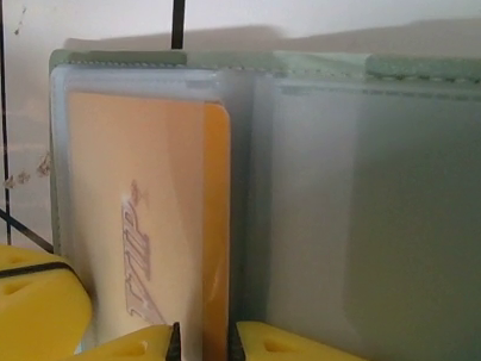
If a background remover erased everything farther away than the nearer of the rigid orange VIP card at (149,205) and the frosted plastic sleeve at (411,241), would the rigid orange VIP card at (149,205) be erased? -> Yes.
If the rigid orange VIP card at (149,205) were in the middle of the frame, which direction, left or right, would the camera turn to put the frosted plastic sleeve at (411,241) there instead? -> Right.
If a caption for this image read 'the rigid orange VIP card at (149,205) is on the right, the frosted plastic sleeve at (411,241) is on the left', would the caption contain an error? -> Yes.
